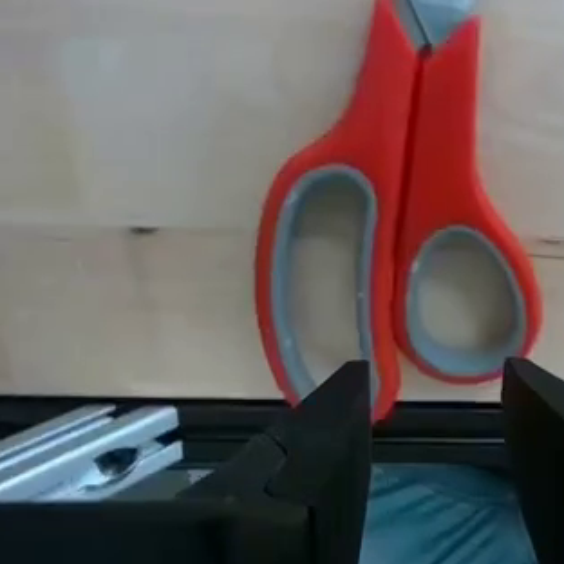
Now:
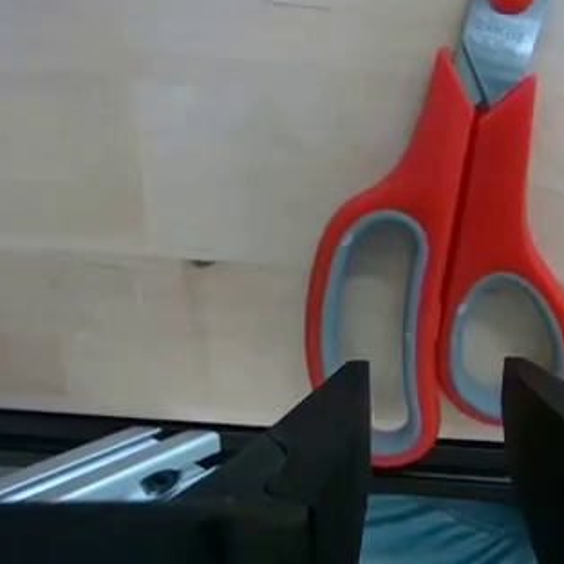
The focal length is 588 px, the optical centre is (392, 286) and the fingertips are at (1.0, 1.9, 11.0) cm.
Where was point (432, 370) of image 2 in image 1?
[389, 331]
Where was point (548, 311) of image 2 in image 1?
[506, 267]
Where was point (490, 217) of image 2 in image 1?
[440, 169]
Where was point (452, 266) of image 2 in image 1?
[403, 222]
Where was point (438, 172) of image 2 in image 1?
[383, 123]
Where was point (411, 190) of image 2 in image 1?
[356, 143]
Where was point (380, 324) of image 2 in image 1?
[332, 285]
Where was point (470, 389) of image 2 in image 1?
[431, 350]
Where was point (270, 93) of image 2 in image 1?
[204, 47]
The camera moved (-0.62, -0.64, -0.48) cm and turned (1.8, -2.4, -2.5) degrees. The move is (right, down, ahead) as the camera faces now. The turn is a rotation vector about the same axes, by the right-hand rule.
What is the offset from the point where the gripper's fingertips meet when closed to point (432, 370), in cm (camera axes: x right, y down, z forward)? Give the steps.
Match in image 1: (389, 331)
Lens distortion: small
Without the rotation = (389, 331) rotated by (-1.8, 2.4, 2.5) degrees = (411, 350)
Shift in x = 411 - 432 = -21 px
Pixels from centre = 411 - 392 = 19 px
Depth = (focal length · move right - pixels from centre · move ahead) / shift = (588 · (-0.62) - 19 · (-0.48)) / (-21) = (-364.56 - (-9.12)) / (-21) = -355.44 / (-21) = 16.9 cm
Right of the camera = (x - centre x) · depth / focal length = (432 - 392) · 16.9 / 588 = 1.1 cm
Down from the camera = (y - centre y) · depth / focal length = (370 - 286) · 16.9 / 588 = 2.4 cm
From the fingertips = (right, down, depth) - fingertips = (1.1, 2.4, 16.9) - (1.0, 1.9, 11.0) = (0.1, 0.5, 5.9) cm
Between the fingers? no
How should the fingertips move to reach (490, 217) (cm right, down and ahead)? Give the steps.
Match in image 1: (440, 169)
Lens distortion: small
Without the rotation = (440, 169) rotated by (-1.8, 2.4, 2.5) degrees = (469, 190)
Shift in y = 190 - 217 = -27 px
Pixels from centre = 190 - 286 = -96 px
Depth = (focal length · move down - pixels from centre · move ahead) / shift = (588 · (-0.64) - (-96) · (-0.48)) / (-27) = (-376.32 - 46.08) / (-27) = -422.4 / (-27) = 15.6 cm
Right of the camera = (x - centre x) · depth / focal length = (490 - 392) · 15.6 / 588 = 2.6 cm
Down from the camera = (y - centre y) · depth / focal length = (217 - 286) · 15.6 / 588 = -1.8 cm
From the fingertips = (right, down, depth) - fingertips = (2.6, -1.8, 15.6) - (1.0, 1.9, 11.0) = (1.6, -3.7, 4.6) cm
Between the fingers? no
